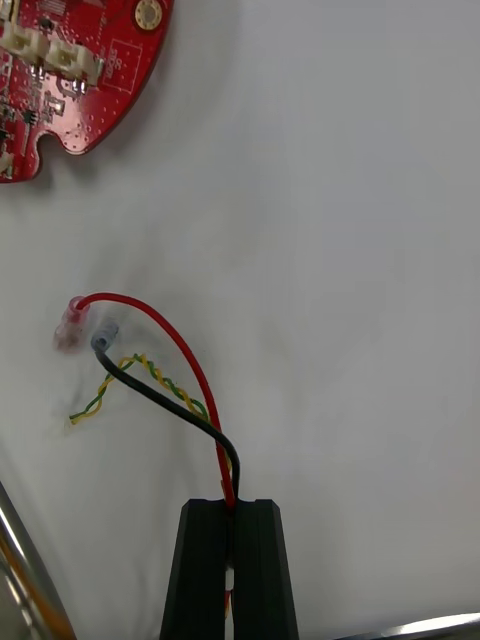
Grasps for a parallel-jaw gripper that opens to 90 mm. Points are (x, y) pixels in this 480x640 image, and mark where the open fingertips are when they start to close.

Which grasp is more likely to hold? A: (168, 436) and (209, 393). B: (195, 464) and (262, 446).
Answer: B

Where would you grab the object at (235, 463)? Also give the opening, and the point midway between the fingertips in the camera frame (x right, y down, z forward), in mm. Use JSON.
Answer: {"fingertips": [[210, 477], [238, 399]], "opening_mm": 31, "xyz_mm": [-2, 39, 127]}

